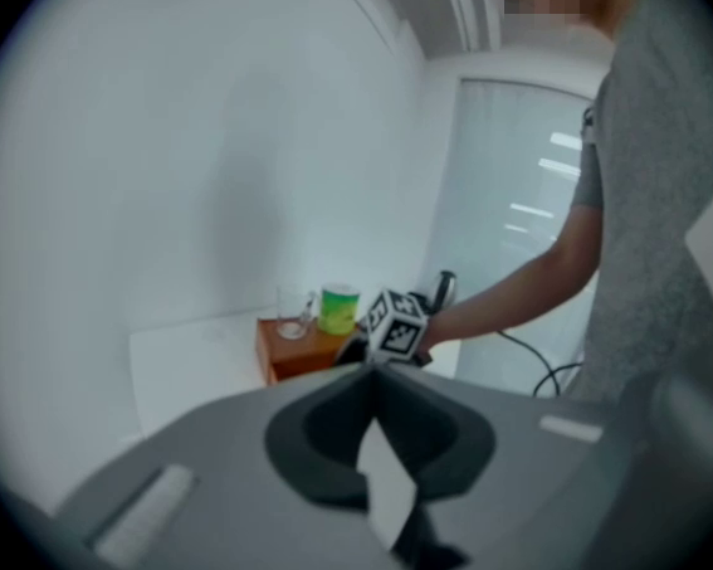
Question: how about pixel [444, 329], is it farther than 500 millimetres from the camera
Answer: no

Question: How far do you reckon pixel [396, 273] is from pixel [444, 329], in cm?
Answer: Estimated: 86.8 centimetres.

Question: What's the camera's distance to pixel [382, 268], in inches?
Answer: About 41.4 inches.

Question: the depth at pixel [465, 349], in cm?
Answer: Pixel [465, 349] sits about 105.2 centimetres away.

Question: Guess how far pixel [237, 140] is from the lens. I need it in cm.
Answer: Around 37.5 centimetres.

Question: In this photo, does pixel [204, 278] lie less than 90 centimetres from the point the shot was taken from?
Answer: yes

